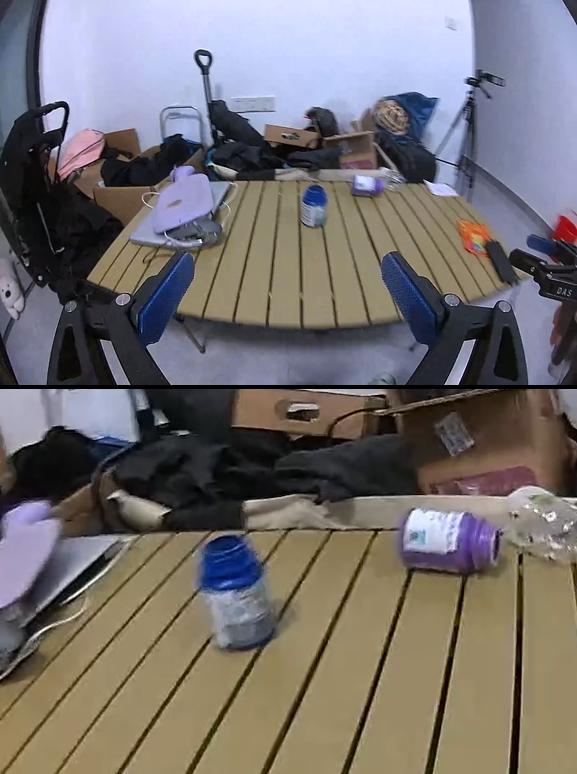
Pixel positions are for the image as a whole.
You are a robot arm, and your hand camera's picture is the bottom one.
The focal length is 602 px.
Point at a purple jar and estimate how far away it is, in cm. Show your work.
Pixel: (449, 541)
Endpoints: (398, 540), (498, 544)
Span in the image = √((498 − 398)² + (544 − 540)²) = 100 px
Physical span ≈ 10.2 cm
Depth = focal length × physical span / span in the image = 602 × 10.2 / 100 = 61.4 cm
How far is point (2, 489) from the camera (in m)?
1.122
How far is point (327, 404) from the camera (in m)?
0.838
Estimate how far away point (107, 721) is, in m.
0.487
